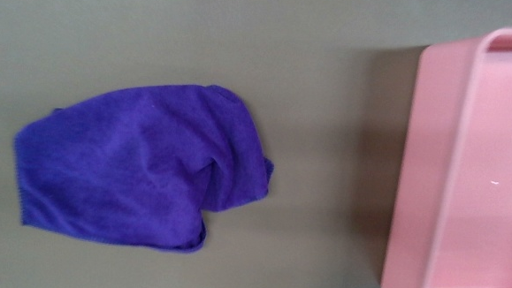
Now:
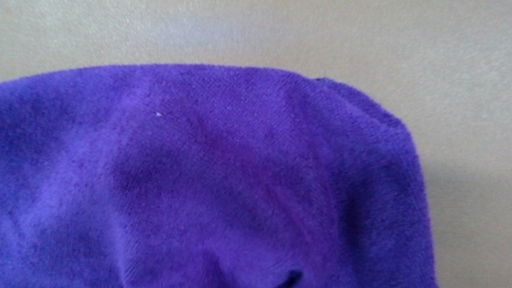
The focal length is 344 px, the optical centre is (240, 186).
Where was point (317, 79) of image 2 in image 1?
[209, 86]
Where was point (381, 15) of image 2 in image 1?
[232, 58]
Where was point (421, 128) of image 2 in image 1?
[255, 100]
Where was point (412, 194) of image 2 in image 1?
[247, 126]
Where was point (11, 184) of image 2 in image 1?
[100, 135]
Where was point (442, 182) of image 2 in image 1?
[268, 121]
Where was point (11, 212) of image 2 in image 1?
[100, 146]
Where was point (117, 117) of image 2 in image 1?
[138, 108]
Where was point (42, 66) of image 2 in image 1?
[104, 89]
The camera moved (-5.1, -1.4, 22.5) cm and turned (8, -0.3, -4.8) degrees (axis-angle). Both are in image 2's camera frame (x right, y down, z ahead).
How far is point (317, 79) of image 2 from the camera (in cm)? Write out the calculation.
Match in image 1: (209, 86)
Lens distortion: small
With the camera's turn undone = (209, 86) rotated by (-8, 0.3, 4.8) degrees = (218, 134)
Parallax in x = 218 − 317 = -99 px
Pixels from centre = 218 − 240 = -22 px
Depth = (focal length × move right − pixels from centre × move ahead) ÷ parallax = (344 × (-5.1) − (-22) × 22.5) ÷ (-99) = (-1754.4 − (-495)) ÷ (-99) = -1259.4 ÷ (-99) = 12.7 cm
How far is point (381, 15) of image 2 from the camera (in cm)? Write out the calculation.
Match in image 1: (232, 58)
Lens distortion: small
With the camera's turn undone = (232, 58) rotated by (-8, 0.3, 4.8) degrees = (242, 110)
Parallax in x = 242 − 381 = -139 px
Pixels from centre = 242 − 240 = 2 px
Depth = (focal length × move right − pixels from centre × move ahead) ÷ parallax = (344 × (-5.1) − 2 × 22.5) ÷ (-139) = (-1754.4 − 45) ÷ (-139) = -1799.4 ÷ (-139) = 12.9 cm
